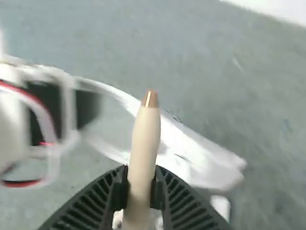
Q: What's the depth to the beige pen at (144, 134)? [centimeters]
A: Roughly 11.2 centimeters from the viewpoint.
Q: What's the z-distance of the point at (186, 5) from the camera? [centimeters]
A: Roughly 54.1 centimeters from the viewpoint.
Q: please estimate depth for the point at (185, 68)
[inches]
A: The camera is 18.3 inches from the point at (185, 68).
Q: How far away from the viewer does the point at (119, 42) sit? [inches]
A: The depth is 20.2 inches.
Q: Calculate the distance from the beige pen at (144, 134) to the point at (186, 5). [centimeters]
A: About 48.3 centimeters.
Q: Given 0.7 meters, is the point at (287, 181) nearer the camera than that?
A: yep
